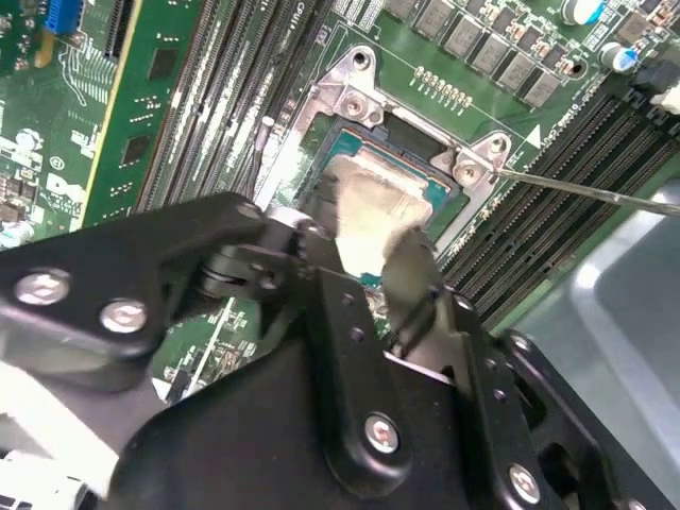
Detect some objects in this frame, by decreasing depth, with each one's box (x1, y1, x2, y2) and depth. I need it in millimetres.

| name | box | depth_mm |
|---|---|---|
| gray metal panel | [515, 212, 680, 508] | 152 |
| metal CPU socket bracket | [257, 45, 511, 253] | 137 |
| silver cylindrical capacitor | [599, 41, 639, 73] | 124 |
| black memory slot | [103, 0, 134, 62] | 124 |
| green circuit motherboard | [0, 0, 680, 386] | 113 |

